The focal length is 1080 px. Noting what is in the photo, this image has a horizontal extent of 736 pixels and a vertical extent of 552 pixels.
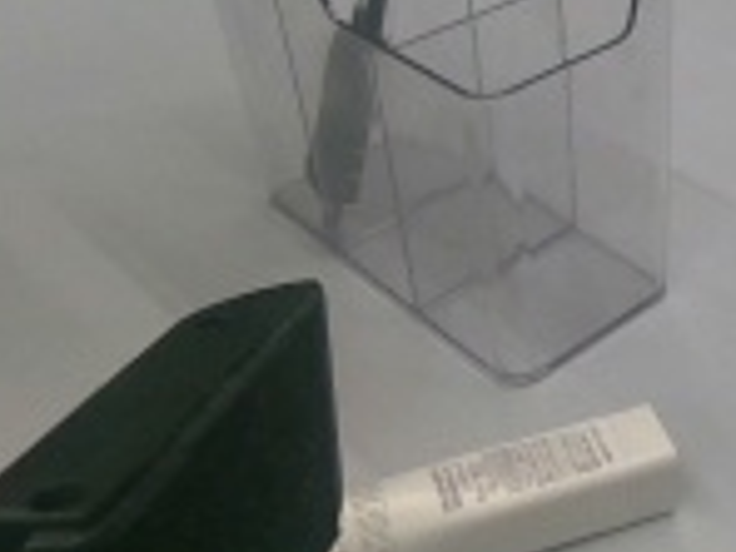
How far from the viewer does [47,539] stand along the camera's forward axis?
6.1cm

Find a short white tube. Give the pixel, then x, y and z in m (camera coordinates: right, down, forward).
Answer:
[504, 499], at (0.029, 0.047, 0.225)

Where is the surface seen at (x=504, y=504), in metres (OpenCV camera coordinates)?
(0.029, 0.048, 0.225)

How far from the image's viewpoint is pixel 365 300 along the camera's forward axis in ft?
1.044

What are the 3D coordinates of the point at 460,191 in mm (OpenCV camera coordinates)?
(22, -19, 250)

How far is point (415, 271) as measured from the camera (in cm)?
29.3

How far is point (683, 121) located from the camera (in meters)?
0.367

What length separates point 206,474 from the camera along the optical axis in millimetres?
71

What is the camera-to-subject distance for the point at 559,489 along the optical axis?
0.226 metres

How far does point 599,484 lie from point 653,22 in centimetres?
10.5

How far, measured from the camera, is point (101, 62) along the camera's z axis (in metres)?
0.456

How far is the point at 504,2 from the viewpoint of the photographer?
0.978 feet

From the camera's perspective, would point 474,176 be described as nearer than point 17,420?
Yes

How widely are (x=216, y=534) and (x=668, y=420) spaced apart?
0.207 m

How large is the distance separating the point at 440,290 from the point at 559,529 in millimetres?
79

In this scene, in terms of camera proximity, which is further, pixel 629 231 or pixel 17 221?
pixel 17 221

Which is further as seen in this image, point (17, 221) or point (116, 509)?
point (17, 221)

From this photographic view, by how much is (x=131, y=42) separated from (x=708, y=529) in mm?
323
